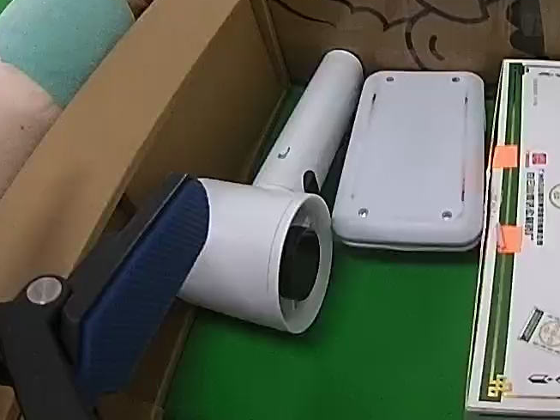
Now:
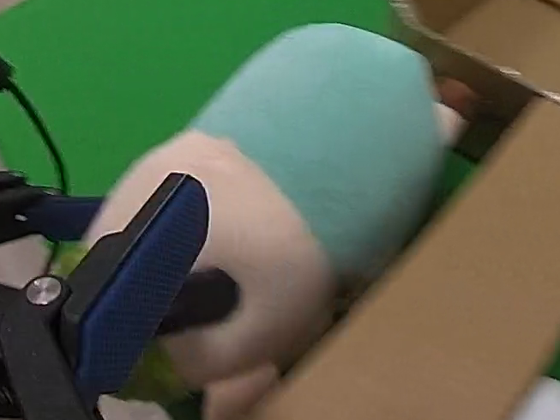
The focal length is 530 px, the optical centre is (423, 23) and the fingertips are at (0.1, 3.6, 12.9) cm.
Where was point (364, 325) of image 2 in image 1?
[50, 136]
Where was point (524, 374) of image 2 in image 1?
[145, 138]
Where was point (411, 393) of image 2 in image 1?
[70, 176]
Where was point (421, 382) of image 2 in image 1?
[76, 166]
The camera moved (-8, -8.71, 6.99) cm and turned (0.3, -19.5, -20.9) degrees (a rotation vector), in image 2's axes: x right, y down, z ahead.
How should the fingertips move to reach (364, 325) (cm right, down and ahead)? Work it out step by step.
Match in image 1: (50, 136)
Lens distortion: too large to triangulate
Depth by eye ~ 14.2 cm
Right of the camera ~ -1.8 cm
Down from the camera ~ 9.2 cm
Offset = (right, down, depth) - fingertips = (-1.8, 9.2, 14.2) - (0.1, 3.6, 12.9) = (-1.9, 5.6, 1.3) cm
Would the fingertips close on that exact spot? no
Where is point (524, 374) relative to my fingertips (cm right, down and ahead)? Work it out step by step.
Match in image 1: (145, 138)
Lens distortion: too large to triangulate
Depth by eye ~ 12.9 cm
Right of the camera ~ 3.0 cm
Down from the camera ~ 10.3 cm
Offset = (right, down, depth) - fingertips = (3.0, 10.3, 12.9) - (0.1, 3.6, 12.9) = (2.9, 6.7, 0.0) cm
Would the fingertips close on that exact spot? no
